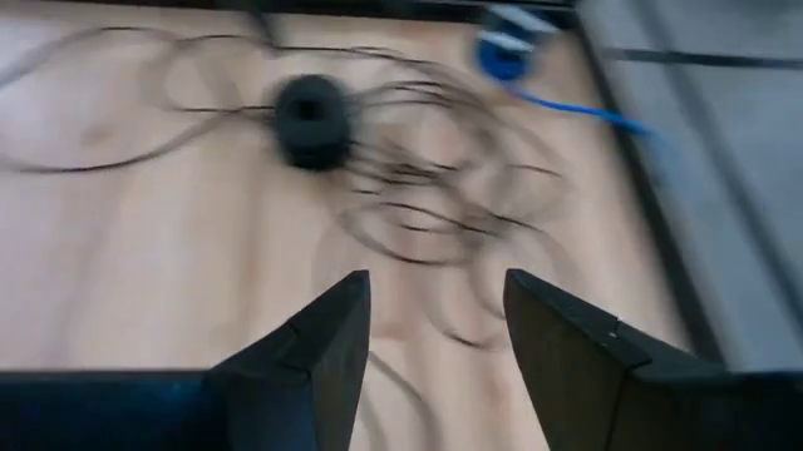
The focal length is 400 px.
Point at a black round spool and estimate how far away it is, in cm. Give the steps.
Location: (310, 119)
Opposite edges: (312, 75), (312, 169)
Span in the image = 169 - 75 = 94 px
Physical span ≈ 7.6 cm
Depth = focal length × physical span / span in the image = 400 × 7.6 / 94 = 32.3 cm
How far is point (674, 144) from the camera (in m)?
1.485
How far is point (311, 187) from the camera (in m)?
0.317
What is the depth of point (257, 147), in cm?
32.8
